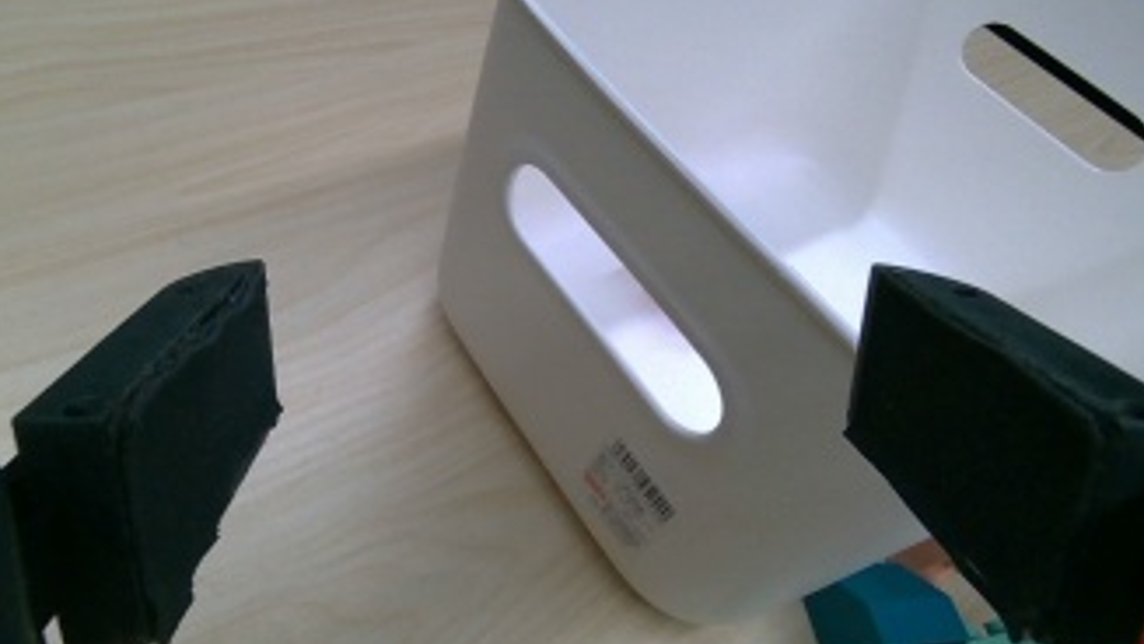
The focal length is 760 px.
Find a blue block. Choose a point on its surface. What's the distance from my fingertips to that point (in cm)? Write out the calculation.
Where the fingertips would meet: pixel (569, 312), depth ≈ 11.2 cm
Blue block: pixel (879, 610), depth ≈ 23.1 cm
Forward = object depth − fingertip depth = 23.1 − 11.2 = 11.9 cm
Right of the fingertips ≈ 10.7 cm
Down from the fingertips ≈ 9.9 cm
Total distance = √(forward² + right² + down²) = √(11.9² + 10.7² + 9.9²) = 18.8 cm
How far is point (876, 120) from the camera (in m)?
0.368
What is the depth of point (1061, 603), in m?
0.065
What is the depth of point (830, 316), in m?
0.136
